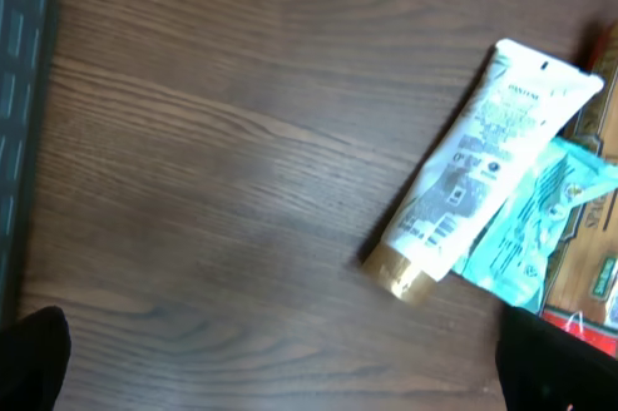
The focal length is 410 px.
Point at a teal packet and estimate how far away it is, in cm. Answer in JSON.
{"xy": [570, 177], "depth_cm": 28.1}
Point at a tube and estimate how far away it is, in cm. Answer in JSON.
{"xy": [534, 90], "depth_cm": 29.0}
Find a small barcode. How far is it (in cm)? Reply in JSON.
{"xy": [445, 227], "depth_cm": 27.2}
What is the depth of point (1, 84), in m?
0.234
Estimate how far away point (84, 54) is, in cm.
30.8
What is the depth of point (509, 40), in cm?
31.8
